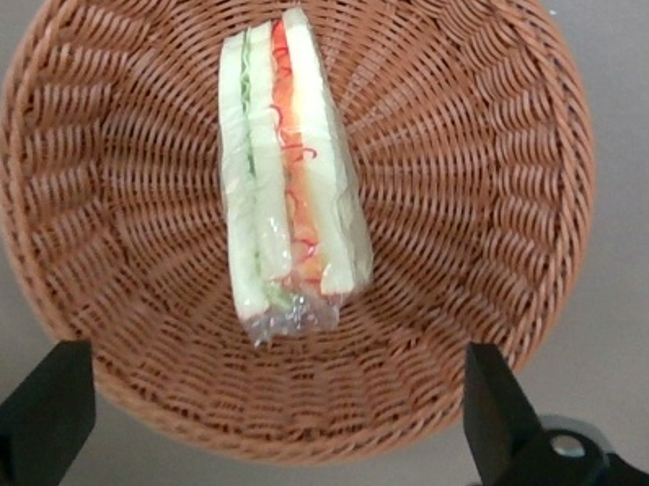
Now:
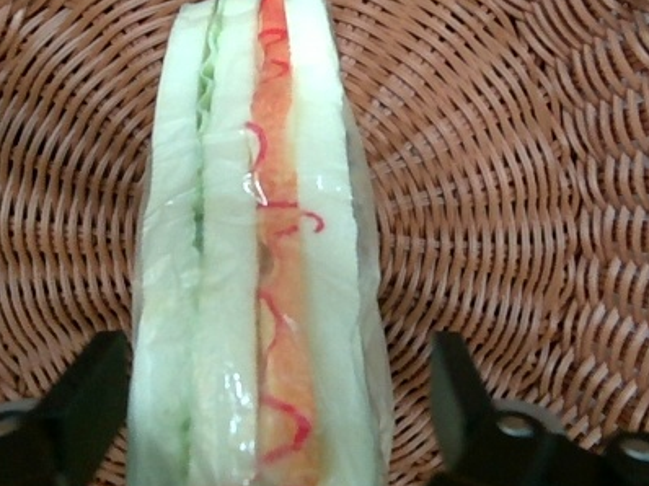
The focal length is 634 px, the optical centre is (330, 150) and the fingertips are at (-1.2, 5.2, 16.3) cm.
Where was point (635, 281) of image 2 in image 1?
[527, 177]
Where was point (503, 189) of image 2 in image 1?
[439, 129]
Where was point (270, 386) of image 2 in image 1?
[296, 233]
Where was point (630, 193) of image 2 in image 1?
[517, 122]
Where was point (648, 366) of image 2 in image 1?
[537, 228]
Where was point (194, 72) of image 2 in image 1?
[237, 79]
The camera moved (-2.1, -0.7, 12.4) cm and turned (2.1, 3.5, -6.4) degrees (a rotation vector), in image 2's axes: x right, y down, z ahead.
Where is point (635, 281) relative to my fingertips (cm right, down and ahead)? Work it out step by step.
Same point in image 1: (527, 177)
Lens distortion: small
Without the rotation = (527, 177) rotated by (-2.1, -3.5, 6.4) degrees = (480, 219)
Disparity in x = 480 - 635 = -155 px
Pixels from centre = 480 - 330 = 150 px
Depth = (focal length · move right - pixels from centre · move ahead) / disparity = (634 · (-2.1) - 150 · 12.4) / (-155) = (-1331.4 - 1860) / (-155) = -3191.4 / (-155) = 20.6 cm
Right of the camera = (x - centre x) · depth / focal length = (635 - 330) · 20.6 / 634 = 9.9 cm
Down from the camera = (y - centre y) · depth / focal length = (281 - 150) · 20.6 / 634 = 4.3 cm
Offset = (right, down, depth) - fingertips = (9.9, 4.3, 20.6) - (-1.2, 5.2, 16.3) = (11.1, -0.9, 4.3) cm
Between the fingers? no
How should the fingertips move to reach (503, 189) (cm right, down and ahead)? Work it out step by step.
Same point in image 1: (439, 129)
Lens distortion: small
Without the rotation = (439, 129) rotated by (-2.1, -3.5, 6.4) degrees = (400, 162)
Disparity in x = 400 - 503 = -103 px
Pixels from centre = 400 - 330 = 70 px
Depth = (focal length · move right - pixels from centre · move ahead) / disparity = (634 · (-2.1) - 70 · 12.4) / (-103) = (-1331.4 - 868) / (-103) = -2199.4 / (-103) = 21.4 cm
Right of the camera = (x - centre x) · depth / focal length = (503 - 330) · 21.4 / 634 = 5.8 cm
Down from the camera = (y - centre y) · depth / focal length = (189 - 150) · 21.4 / 634 = 1.3 cm
Offset = (right, down, depth) - fingertips = (5.8, 1.3, 21.4) - (-1.2, 5.2, 16.3) = (7.0, -3.9, 5.1) cm
Between the fingers? no
